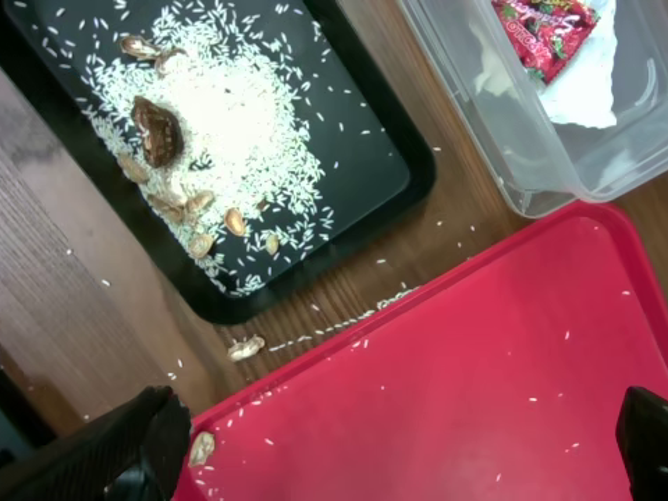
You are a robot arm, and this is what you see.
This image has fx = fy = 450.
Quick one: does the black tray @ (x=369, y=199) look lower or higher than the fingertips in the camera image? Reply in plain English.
In the camera image, the black tray @ (x=369, y=199) appears higher than the fingertips.
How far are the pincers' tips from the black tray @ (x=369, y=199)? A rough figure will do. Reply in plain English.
That's about 26 centimeters.
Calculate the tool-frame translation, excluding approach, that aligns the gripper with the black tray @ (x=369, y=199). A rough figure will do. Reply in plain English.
It's 2 centimeters left and 4 centimeters down.
